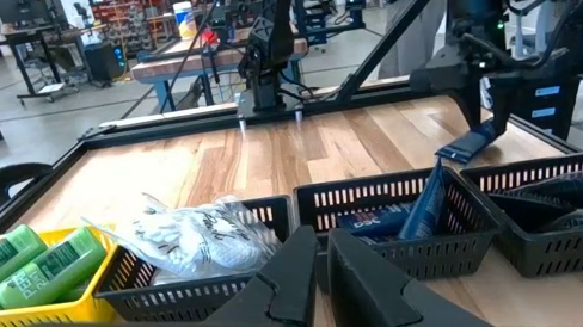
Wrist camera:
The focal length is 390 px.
How far from the camera would you say point (34,112) is? Around 3942mm
Judge whether point (31,172) lies more than 1000mm away from the camera. Nope
is the camera less than 250mm away from point (36,183) Nope
If you measured from the camera, would point (81,29) or point (307,183) be closer? Point (307,183)
